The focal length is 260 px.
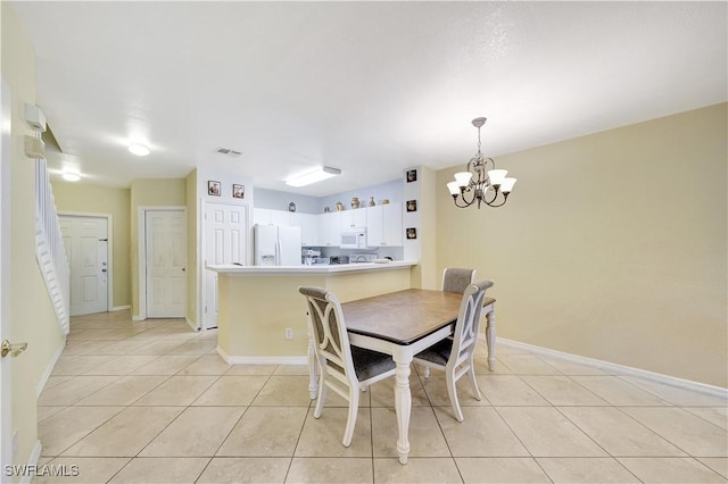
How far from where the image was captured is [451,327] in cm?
197

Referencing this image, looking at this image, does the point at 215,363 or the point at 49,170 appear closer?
the point at 215,363

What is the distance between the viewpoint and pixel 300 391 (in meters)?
2.27

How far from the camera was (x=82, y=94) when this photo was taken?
78.6 inches

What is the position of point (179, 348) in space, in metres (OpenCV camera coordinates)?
(-2.27, 1.31, 3.21)

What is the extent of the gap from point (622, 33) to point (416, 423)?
8.82 feet

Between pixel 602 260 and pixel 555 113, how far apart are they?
5.15 ft

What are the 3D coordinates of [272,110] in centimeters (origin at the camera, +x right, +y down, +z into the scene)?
(-78, -112, 224)

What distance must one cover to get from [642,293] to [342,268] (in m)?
2.87

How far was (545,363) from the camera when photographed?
9.22 feet

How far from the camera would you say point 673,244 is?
7.63 ft

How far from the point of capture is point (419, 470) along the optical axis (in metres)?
1.47

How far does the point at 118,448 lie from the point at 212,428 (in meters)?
0.51

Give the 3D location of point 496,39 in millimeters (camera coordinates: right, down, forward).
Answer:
(747, -1144, 1475)

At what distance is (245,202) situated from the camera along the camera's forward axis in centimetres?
434

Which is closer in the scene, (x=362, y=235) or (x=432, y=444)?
(x=432, y=444)

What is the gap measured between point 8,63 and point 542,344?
4650mm

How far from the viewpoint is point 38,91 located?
1937mm

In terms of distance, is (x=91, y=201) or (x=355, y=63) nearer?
(x=355, y=63)

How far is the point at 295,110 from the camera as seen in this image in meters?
2.23

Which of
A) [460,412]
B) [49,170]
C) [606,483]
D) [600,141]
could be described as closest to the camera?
[606,483]

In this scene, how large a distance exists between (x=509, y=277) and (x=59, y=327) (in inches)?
212

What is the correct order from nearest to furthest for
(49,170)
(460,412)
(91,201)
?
(460,412) < (49,170) < (91,201)
